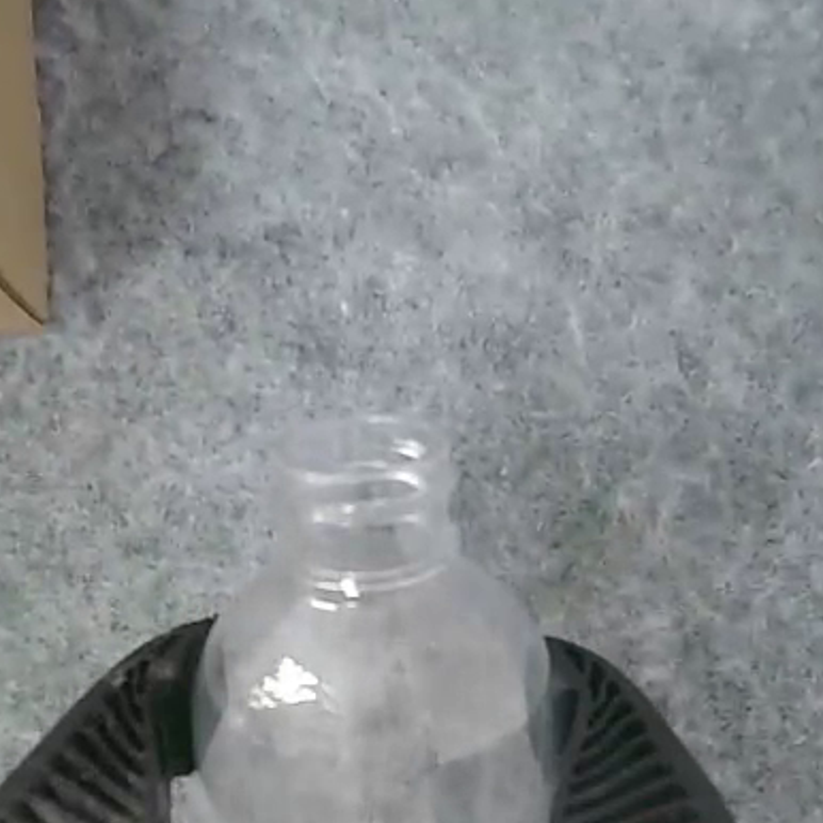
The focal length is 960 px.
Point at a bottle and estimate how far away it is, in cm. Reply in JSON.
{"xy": [376, 751], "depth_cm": 12.5}
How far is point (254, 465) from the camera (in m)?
0.189
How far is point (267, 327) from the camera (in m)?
0.193
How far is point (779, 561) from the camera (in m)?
0.199
